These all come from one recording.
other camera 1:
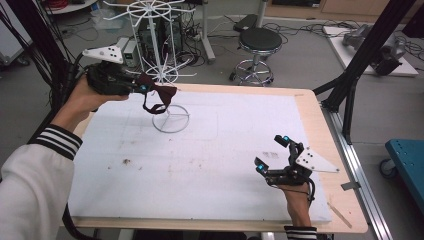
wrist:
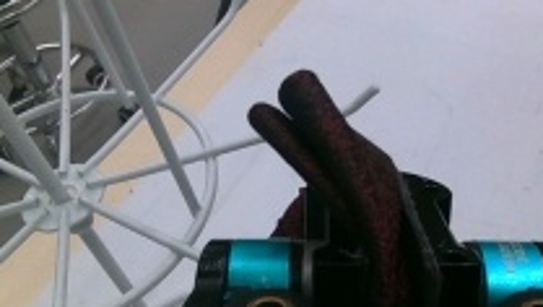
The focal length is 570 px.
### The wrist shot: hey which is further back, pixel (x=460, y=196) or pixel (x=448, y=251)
That's pixel (x=460, y=196).

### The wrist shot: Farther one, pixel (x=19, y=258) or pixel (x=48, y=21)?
Pixel (x=48, y=21) is the farther one.

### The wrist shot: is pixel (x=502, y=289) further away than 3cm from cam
Yes.

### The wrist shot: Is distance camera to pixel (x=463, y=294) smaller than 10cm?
Yes.

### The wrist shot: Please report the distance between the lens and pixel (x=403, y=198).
Looks like 8.9cm.

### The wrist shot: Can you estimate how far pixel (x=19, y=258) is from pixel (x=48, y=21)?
Best guess: 157.3cm.

